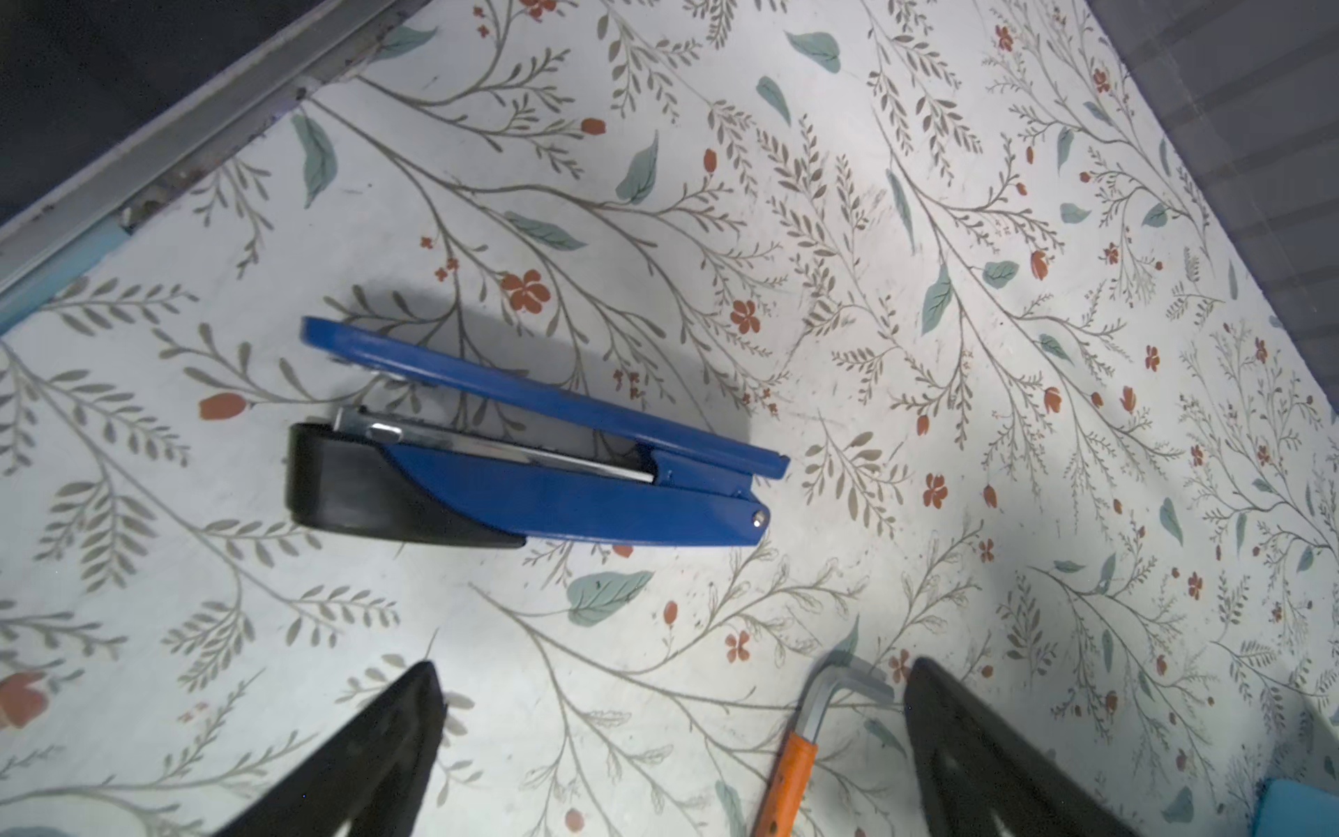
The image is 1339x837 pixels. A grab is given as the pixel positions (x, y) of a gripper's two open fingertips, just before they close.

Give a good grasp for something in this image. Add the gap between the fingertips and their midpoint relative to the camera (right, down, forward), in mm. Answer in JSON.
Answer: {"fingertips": [[532, 580], [582, 372]], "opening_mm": 68, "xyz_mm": [-39, 18, 162]}

